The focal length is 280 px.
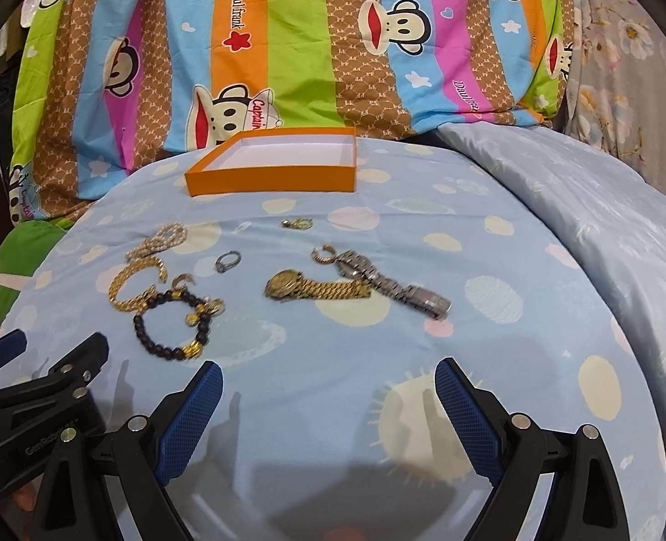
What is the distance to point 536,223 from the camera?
0.274 metres

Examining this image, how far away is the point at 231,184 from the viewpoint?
0.307 meters

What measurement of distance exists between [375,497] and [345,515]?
0.053 feet

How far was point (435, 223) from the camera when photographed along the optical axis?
25.9 centimetres

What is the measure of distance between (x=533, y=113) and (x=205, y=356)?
105.8 cm

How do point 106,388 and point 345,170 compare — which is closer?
point 106,388

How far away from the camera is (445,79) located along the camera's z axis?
554 millimetres

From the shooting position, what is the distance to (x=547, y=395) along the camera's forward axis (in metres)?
0.122

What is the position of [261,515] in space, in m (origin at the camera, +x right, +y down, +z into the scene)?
(-0.032, 0.108, 0.086)

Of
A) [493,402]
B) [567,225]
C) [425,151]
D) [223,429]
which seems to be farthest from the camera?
[425,151]

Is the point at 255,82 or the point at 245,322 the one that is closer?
the point at 245,322

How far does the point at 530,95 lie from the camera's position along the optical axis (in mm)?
635

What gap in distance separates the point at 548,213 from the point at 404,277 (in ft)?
0.770

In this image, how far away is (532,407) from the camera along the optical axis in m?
0.119

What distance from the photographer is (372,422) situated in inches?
4.83

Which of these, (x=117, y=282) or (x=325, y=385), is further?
(x=117, y=282)

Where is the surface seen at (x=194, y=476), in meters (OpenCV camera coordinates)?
(-0.068, 0.099, 0.097)

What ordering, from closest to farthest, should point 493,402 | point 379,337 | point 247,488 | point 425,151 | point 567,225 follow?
point 493,402 → point 247,488 → point 379,337 → point 567,225 → point 425,151

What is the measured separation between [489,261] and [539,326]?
74 mm

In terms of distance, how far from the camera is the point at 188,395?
8.0 centimetres

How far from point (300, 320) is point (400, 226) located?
0.442ft

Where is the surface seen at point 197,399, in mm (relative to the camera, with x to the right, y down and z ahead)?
(-48, 45, 83)

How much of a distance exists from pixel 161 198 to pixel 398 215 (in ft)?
0.996
